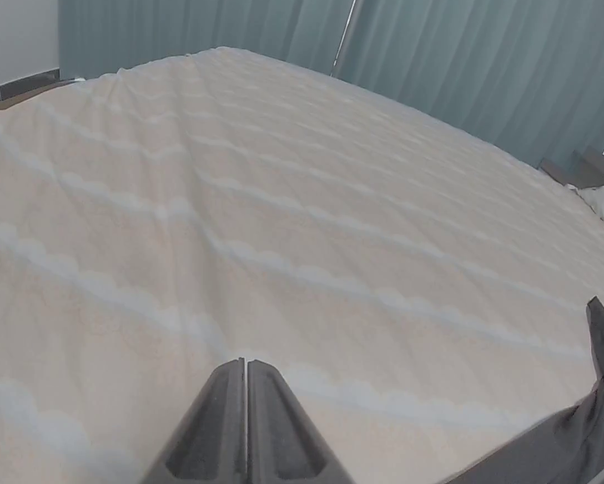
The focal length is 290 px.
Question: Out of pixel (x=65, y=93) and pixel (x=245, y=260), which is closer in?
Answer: pixel (x=245, y=260)

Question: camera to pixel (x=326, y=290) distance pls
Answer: approximately 196 millimetres

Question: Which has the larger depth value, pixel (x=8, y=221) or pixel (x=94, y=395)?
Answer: pixel (x=8, y=221)

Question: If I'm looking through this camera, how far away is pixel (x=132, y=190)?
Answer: approximately 202 millimetres

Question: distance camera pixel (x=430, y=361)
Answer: approximately 180 millimetres

